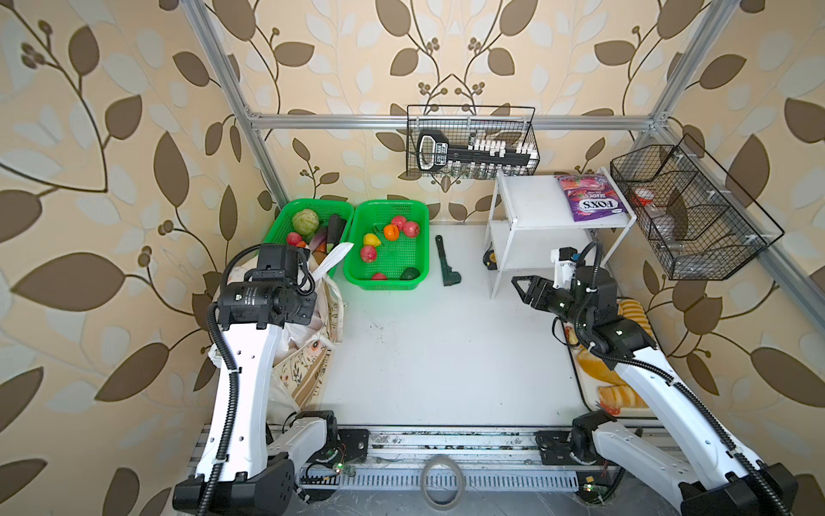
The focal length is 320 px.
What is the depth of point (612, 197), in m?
0.792
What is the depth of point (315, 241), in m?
1.079
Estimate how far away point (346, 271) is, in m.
0.976
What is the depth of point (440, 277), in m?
1.067
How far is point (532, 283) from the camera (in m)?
0.674
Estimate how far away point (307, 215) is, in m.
1.132
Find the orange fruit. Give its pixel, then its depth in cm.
(392, 233), 113.6 cm
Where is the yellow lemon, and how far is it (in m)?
(370, 239), 1.110 m
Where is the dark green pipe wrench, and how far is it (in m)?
(450, 277), 1.053 m
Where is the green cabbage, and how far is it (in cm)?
(305, 221), 111.9 cm
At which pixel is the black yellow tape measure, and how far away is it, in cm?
(489, 259), 108.0 cm
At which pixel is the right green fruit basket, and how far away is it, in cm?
(387, 241), 116.3 cm
